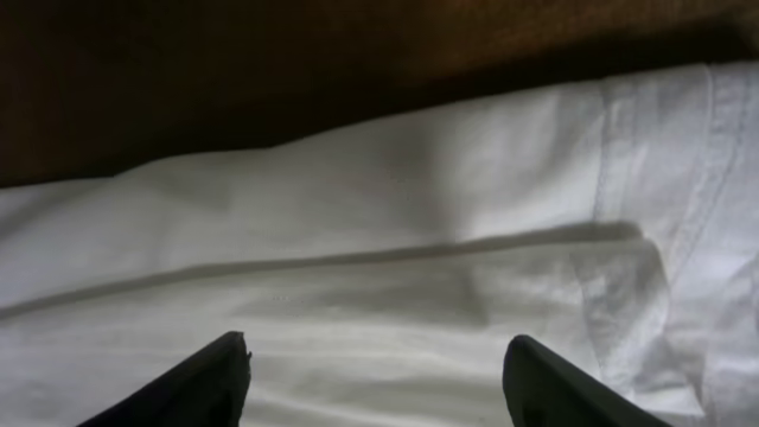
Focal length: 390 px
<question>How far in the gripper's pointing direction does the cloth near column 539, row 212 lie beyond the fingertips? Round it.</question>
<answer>around 5 cm</answer>
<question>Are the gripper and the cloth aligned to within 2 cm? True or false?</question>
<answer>false</answer>
